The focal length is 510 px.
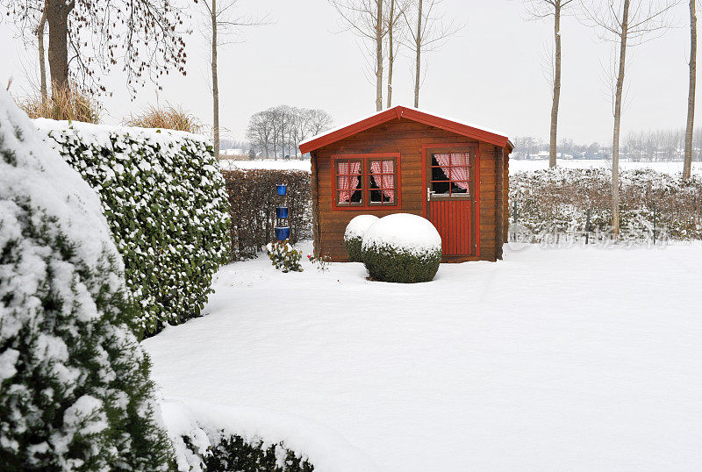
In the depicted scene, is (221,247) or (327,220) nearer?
(221,247)

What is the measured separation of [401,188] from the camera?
11164mm

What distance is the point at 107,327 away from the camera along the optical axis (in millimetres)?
1305

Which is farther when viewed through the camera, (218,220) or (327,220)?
(327,220)

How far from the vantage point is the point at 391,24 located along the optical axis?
20.5m

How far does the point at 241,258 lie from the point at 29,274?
35.5 feet

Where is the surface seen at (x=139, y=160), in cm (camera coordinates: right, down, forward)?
(-210, -75, 505)

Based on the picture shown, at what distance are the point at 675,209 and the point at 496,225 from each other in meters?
9.31

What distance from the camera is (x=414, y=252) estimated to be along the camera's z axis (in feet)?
28.3

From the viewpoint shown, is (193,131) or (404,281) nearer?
(193,131)

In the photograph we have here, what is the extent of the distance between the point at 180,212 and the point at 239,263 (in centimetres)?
578

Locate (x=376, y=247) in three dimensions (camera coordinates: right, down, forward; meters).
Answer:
(0.44, 0.21, 8.88)

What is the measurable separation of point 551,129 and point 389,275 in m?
16.8

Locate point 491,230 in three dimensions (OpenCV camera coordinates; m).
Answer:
(2.99, -0.12, 10.77)

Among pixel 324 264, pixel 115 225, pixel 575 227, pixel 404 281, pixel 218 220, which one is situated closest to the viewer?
pixel 115 225

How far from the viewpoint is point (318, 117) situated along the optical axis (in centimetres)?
7338

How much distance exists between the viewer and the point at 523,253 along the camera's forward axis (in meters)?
12.4

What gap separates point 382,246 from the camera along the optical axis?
8.80 meters

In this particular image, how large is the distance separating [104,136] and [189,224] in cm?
143

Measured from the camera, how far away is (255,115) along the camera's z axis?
72.2m

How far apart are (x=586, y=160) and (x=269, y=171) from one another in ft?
75.5

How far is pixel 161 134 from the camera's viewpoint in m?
5.46

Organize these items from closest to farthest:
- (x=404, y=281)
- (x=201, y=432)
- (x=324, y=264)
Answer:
(x=201, y=432), (x=404, y=281), (x=324, y=264)
